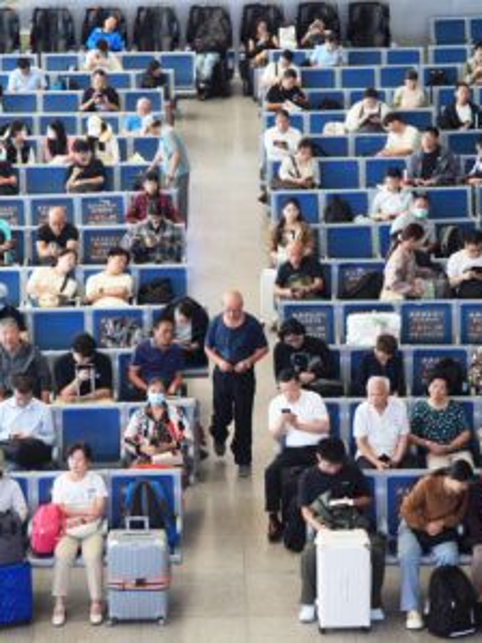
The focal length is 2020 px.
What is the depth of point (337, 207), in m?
18.734
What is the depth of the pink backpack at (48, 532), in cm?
1305.5
